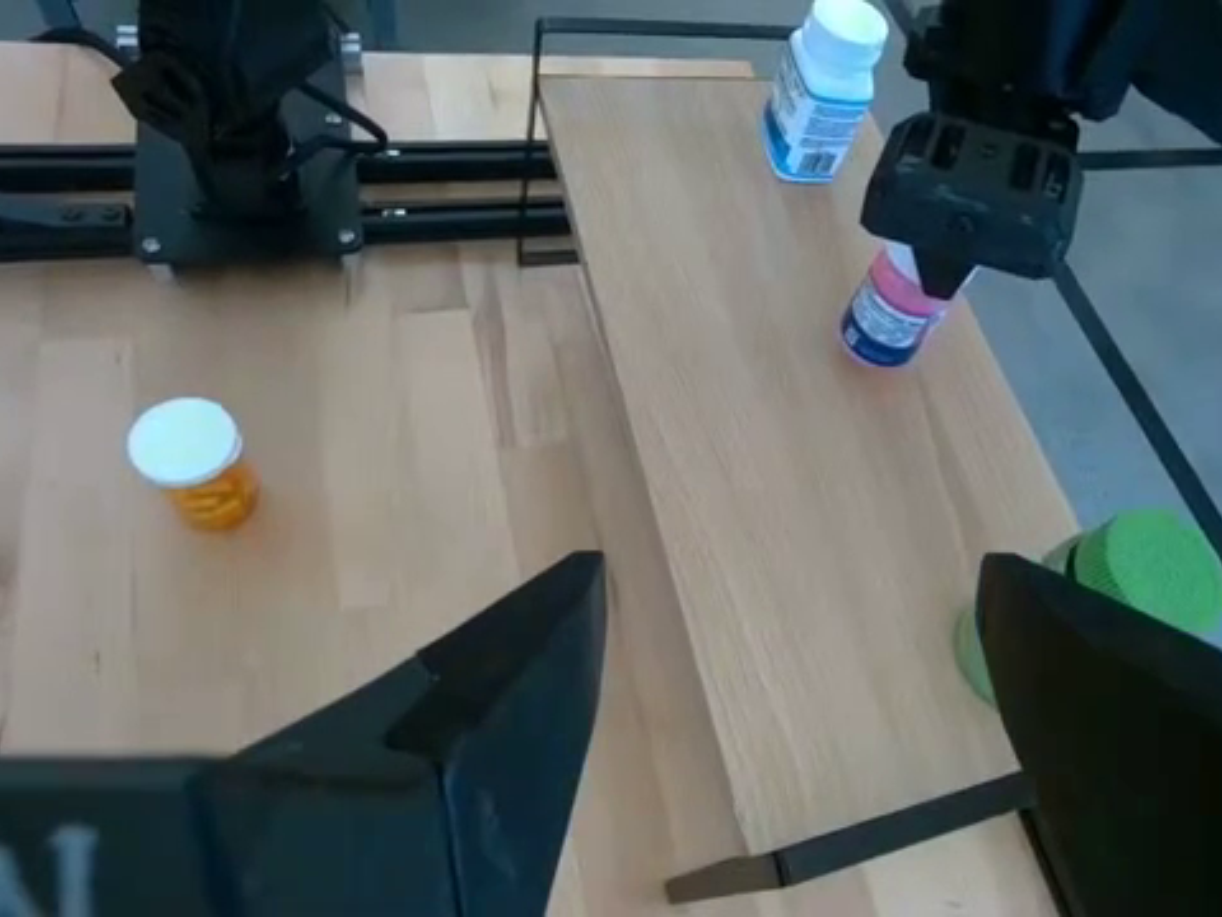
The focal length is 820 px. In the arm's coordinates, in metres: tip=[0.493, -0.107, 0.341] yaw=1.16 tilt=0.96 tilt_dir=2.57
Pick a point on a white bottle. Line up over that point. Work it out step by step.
White bottle: at (818, 92)
Spot straight below the gripper: (575, 875)
Gap right in the picture ≈ 0.073 m
Gap up in the picture ≈ 0.325 m
Picture right, in the arm's axes = (cos(yaw), sin(yaw)) = (cos(1.16), sin(1.16)) = (0.399, 0.917)
Picture up, in the arm's axes = (-sin(yaw), cos(yaw)) = (-0.917, 0.399)
Move = gap right × picture right + gap up × picture up = 0.073 × (0.399, 0.917) + 0.325 × (-0.917, 0.399) = (-0.269, 0.197) m
New position = tip + move = (0.493, -0.107) + (-0.269, 0.197) = (0.224, 0.090) m
Distance to move = √((-0.269)² + 0.197²) = 0.333 m
Lined up to begin with (within 0.02 m)? 0.333 ≥ 0.02, so no
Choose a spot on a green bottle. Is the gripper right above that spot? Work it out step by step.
Green bottle: at (1162, 566)
Spot straight below the gripper: (575, 875)
Gap right in the picture ≈ 0.157 m
Gap up in the picture ≈ 0.065 m
Picture right, in the arm's axes = (cos(yaw), sin(yaw)) = (cos(1.16), sin(1.16)) = (0.399, 0.917)
Picture up, in the arm's axes = (-sin(yaw), cos(yaw)) = (-0.917, 0.399)
Move = gap right × picture right + gap up × picture up = 0.157 × (0.399, 0.917) + 0.065 × (-0.917, 0.399) = (0.003, 0.170) m
New position = tip + move = (0.493, -0.107) + (0.003, 0.170) = (0.496, 0.063) m
Distance to move = √(0.003² + 0.170²) = 0.170 m
Lined up (within 0.02 m)? 0.170 ≥ 0.02, so no
